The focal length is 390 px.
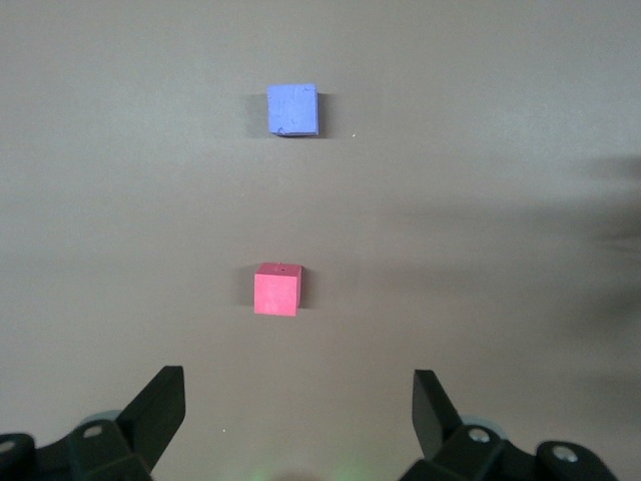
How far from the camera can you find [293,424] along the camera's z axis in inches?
25.70

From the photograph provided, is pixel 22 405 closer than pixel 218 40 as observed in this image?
No

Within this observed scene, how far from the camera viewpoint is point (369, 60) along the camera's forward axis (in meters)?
0.53

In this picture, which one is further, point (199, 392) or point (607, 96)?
point (199, 392)

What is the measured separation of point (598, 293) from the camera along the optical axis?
0.59 m

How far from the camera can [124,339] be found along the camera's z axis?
24.89 inches

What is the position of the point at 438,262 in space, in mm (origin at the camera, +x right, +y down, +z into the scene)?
(173, 26, 586)

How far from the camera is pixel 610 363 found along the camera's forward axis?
23.97 inches

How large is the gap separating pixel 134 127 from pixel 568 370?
76.4cm

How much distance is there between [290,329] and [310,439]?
0.20 m

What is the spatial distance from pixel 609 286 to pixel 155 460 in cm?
67.0

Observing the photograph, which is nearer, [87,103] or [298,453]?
[87,103]

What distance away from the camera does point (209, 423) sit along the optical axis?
25.95 inches

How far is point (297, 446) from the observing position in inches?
26.06

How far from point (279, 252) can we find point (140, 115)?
0.28 metres

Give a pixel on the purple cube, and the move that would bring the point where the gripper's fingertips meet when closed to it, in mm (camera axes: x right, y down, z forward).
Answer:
(292,109), offset (-29, -235, 331)

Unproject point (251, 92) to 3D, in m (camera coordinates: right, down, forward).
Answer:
(-0.101, -0.215, 0.546)

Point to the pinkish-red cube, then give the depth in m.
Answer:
(277, 289), 0.545 m

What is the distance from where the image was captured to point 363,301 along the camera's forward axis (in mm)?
604
